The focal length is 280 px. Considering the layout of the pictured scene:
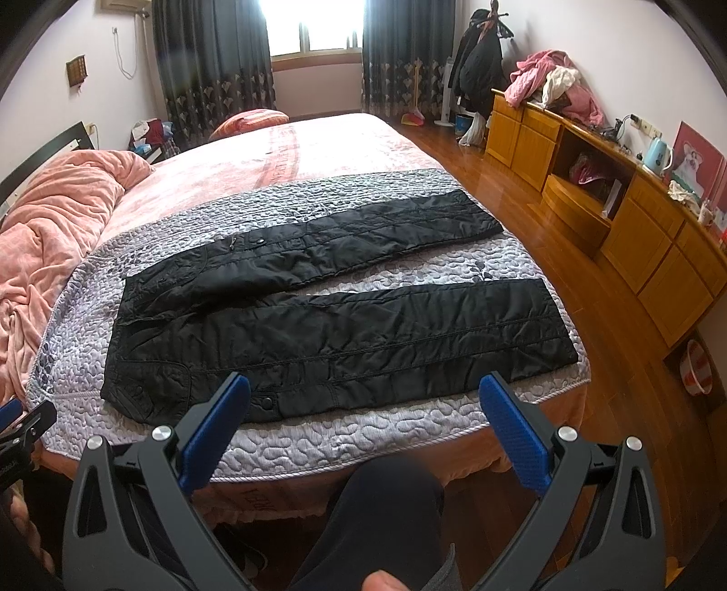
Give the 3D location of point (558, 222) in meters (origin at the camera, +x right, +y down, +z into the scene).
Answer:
(1.262, -0.493, 1.454)

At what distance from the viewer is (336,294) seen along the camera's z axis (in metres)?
0.47

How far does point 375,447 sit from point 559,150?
205.6cm

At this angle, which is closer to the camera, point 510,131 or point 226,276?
point 226,276

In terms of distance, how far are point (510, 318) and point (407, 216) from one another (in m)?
0.34

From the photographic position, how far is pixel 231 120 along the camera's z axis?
5.236 ft

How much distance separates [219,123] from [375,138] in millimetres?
2421

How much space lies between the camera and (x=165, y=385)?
0.36m

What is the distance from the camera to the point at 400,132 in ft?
8.58

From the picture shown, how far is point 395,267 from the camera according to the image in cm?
53.5

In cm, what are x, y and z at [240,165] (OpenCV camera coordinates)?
(-53.3, -56.3, 100.6)

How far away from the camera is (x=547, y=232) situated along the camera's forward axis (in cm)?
144.7

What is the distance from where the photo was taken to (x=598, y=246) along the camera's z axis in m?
1.27

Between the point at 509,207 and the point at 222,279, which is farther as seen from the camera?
the point at 509,207

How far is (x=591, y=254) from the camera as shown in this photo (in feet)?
4.31

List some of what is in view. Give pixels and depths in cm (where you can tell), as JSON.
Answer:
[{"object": "dark-clothed knee", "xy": [391, 505]}, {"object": "grey quilted cover", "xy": [364, 437], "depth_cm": 32.8}, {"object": "coat rack", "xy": [482, 59]}]

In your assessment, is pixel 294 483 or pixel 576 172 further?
pixel 576 172

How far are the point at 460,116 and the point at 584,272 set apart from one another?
89.57 inches
